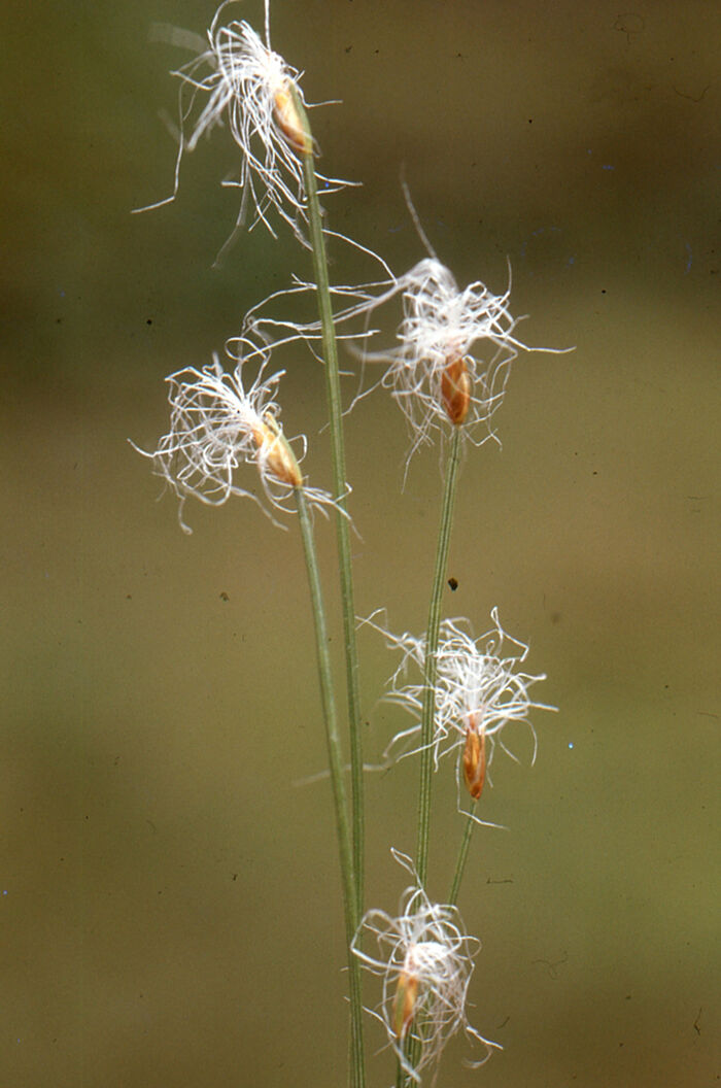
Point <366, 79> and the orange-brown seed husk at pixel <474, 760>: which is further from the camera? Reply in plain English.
Probably point <366, 79>.

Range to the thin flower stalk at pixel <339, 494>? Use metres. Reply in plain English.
Estimated at 0.120 m.

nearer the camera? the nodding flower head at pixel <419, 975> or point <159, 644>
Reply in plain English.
The nodding flower head at pixel <419, 975> is in front.

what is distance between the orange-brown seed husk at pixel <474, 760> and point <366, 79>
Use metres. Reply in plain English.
roughly 0.069 m

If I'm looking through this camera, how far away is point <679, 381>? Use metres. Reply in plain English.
Roughly 0.156 m from the viewpoint.

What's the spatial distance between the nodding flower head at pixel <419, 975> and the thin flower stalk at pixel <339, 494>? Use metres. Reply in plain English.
About 0.037 m apart.

